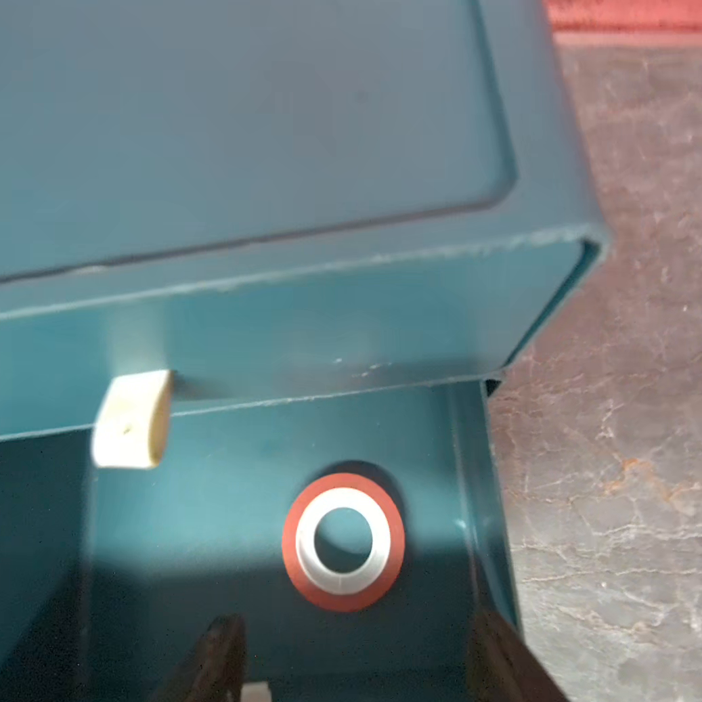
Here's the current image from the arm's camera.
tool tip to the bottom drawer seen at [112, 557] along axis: 9.0 centimeters
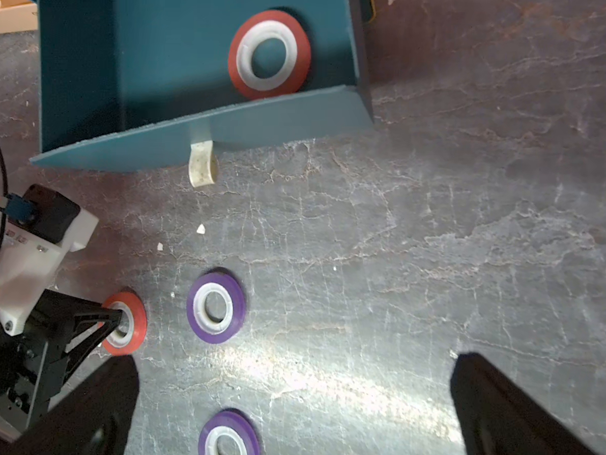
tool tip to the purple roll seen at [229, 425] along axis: 10.3 centimeters
